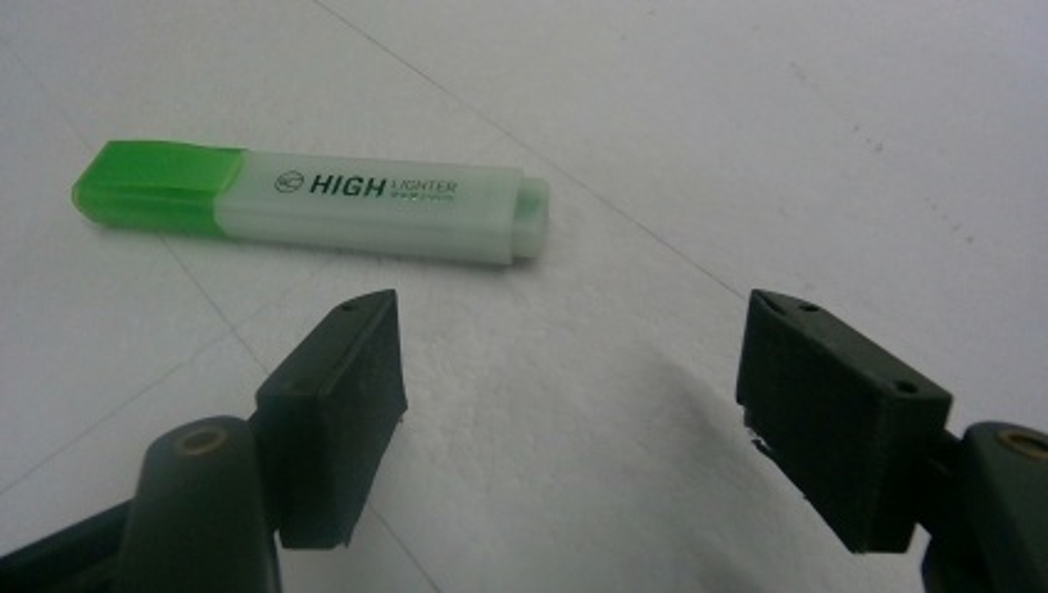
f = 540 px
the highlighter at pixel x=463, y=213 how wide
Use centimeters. Around 2.3cm.
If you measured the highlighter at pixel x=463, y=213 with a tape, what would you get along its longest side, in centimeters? Around 12.1cm.
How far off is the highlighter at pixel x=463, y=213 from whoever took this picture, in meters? Around 0.129m.
